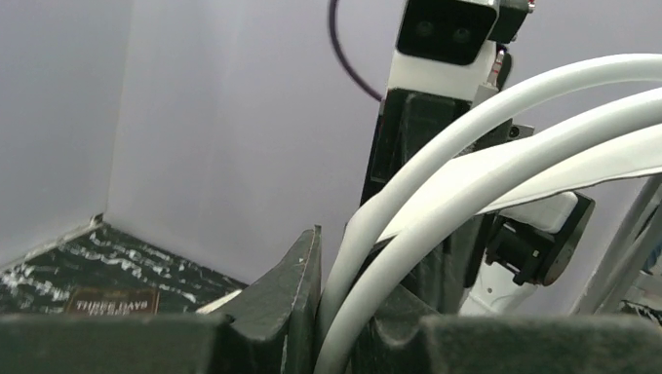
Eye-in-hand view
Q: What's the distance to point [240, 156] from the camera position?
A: ~893 mm
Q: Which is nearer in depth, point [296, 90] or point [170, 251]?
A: point [296, 90]
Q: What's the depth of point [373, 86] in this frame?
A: ~775 mm
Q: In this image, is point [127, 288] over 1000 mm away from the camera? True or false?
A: false
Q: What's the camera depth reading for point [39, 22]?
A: ~702 mm
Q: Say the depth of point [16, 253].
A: ~800 mm
